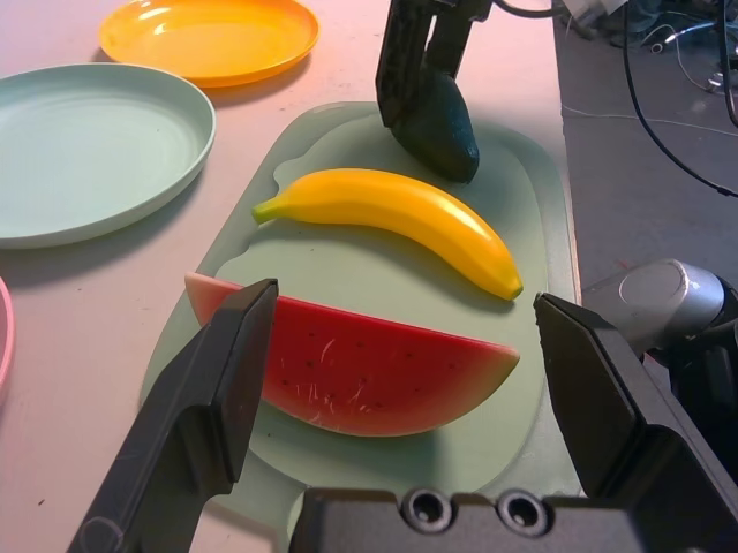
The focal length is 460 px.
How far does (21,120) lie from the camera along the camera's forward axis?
33.6 cm

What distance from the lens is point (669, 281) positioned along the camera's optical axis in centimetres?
50.8

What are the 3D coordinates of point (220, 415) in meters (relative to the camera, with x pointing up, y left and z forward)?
(-0.024, 0.026, 0.080)

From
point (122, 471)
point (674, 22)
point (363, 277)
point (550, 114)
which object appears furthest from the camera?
point (674, 22)

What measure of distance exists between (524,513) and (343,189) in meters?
0.23

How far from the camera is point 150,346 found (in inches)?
9.29

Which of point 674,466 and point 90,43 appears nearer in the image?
point 674,466

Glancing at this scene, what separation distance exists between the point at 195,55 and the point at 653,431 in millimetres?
472

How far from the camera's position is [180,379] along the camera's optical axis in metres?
0.08

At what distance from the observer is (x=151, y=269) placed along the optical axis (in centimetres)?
26.8

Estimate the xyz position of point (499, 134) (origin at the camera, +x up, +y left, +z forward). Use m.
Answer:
(0.120, -0.108, 0.374)

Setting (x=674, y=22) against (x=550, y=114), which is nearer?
(x=550, y=114)

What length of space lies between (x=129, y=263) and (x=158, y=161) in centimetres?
9.2

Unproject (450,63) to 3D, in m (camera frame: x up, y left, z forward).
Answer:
(0.157, -0.060, 0.330)

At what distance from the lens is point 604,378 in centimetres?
8.9

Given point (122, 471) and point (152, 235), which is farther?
point (152, 235)

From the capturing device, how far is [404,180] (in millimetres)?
274

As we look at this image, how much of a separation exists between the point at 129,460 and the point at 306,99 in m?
0.38

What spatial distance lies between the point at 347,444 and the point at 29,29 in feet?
1.65

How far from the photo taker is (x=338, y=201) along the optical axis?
27.6cm

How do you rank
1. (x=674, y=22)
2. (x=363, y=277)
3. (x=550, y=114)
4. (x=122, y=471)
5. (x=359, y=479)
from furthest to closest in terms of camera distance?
1. (x=674, y=22)
2. (x=550, y=114)
3. (x=363, y=277)
4. (x=359, y=479)
5. (x=122, y=471)

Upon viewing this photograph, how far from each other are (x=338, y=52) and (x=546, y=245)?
0.30 metres

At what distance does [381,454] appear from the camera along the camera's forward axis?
8.02 inches
